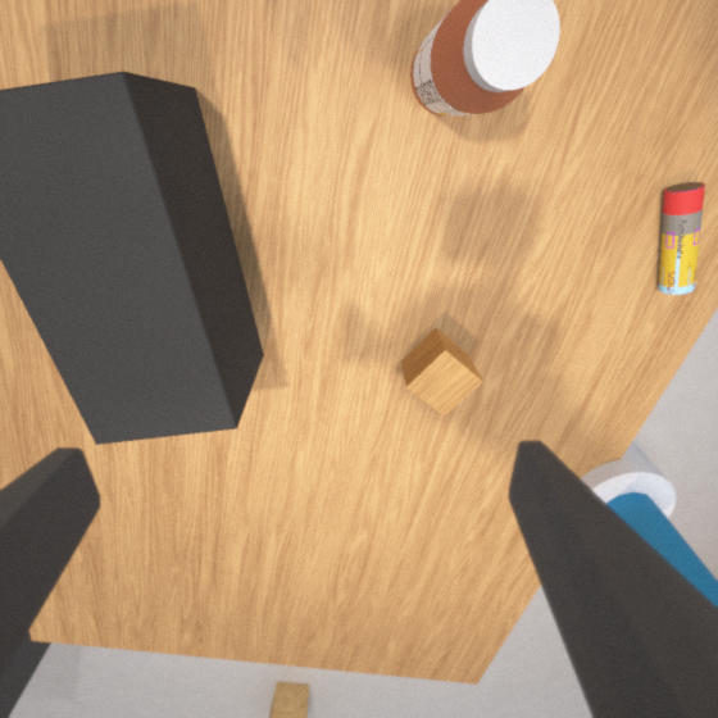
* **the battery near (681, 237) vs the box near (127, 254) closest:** the box
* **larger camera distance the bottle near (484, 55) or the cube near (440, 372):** the cube
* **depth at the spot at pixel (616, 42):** 25cm
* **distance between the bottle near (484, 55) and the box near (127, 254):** 17cm
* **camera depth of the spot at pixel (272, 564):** 46cm
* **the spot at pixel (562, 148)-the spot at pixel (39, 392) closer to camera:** the spot at pixel (562, 148)
